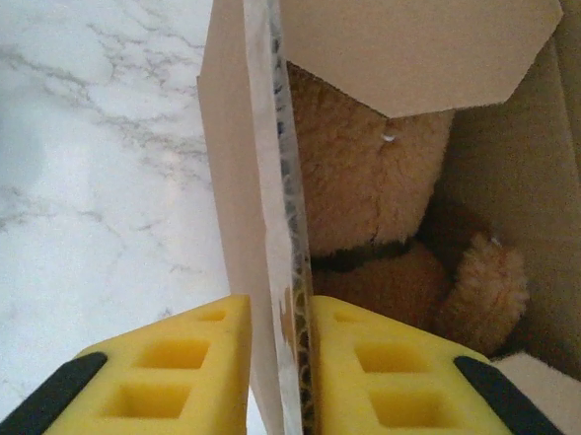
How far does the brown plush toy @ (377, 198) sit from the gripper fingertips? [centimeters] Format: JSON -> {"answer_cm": 10.2}
